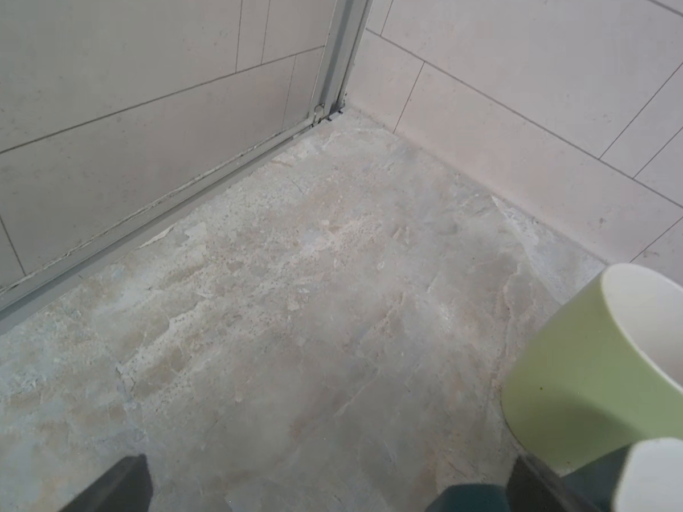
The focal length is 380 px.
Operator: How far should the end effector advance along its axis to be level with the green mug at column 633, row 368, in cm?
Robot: 6.7 cm
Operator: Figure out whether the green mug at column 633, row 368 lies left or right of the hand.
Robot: Right
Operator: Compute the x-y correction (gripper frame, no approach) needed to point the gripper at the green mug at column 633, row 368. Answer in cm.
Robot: Right by 13.4 cm / down by 3.2 cm
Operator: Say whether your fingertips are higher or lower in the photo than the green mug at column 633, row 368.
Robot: Lower
